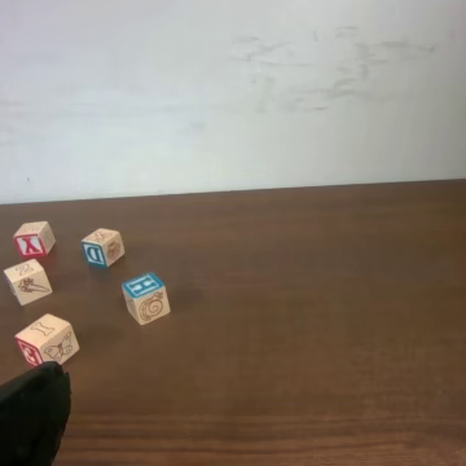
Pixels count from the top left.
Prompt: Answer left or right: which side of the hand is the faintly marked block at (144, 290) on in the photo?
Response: left

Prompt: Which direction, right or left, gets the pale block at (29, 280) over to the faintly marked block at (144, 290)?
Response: right

